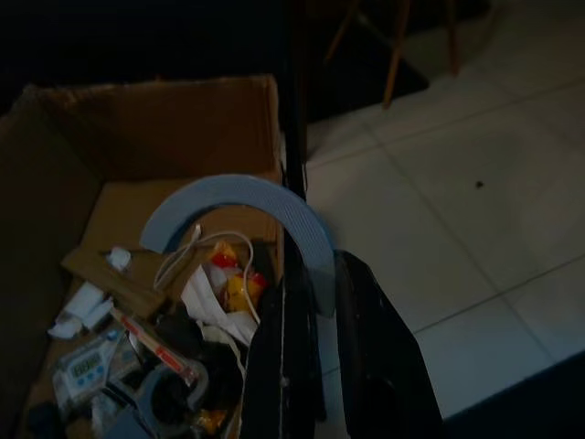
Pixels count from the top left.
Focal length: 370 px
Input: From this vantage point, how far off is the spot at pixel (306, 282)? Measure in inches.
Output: approximately 3.5 inches
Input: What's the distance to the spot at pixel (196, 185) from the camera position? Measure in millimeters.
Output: approximately 97 millimeters
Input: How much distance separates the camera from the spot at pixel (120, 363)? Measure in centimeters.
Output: approximately 39.6 centimeters
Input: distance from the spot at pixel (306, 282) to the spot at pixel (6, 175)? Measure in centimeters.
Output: approximately 44.3 centimeters
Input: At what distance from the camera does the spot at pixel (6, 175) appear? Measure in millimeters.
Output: approximately 399 millimeters
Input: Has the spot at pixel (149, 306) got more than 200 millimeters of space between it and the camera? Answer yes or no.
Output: yes
